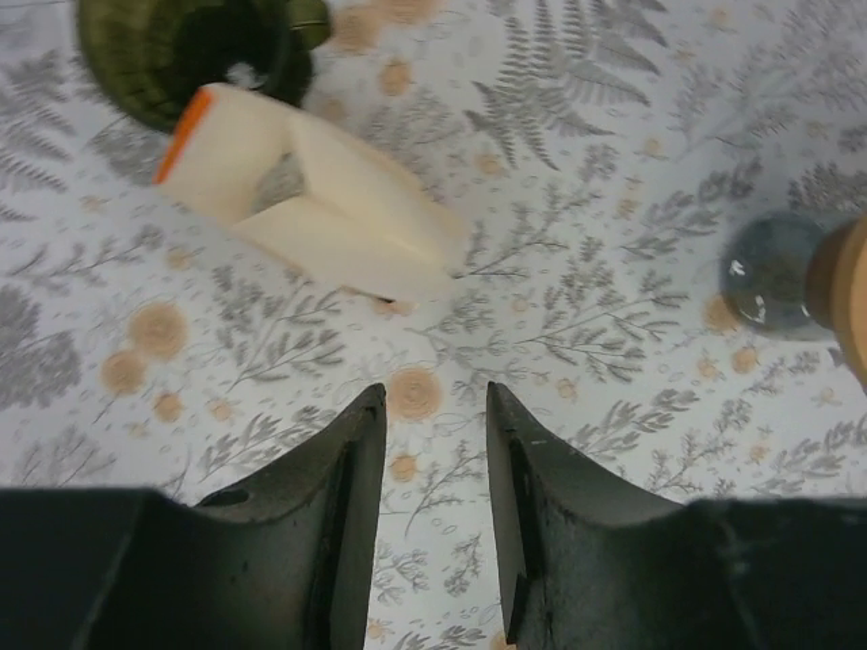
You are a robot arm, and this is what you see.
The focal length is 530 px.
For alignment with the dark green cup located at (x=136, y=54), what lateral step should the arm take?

left by 0.164 metres

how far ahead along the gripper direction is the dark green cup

about 0.218 metres

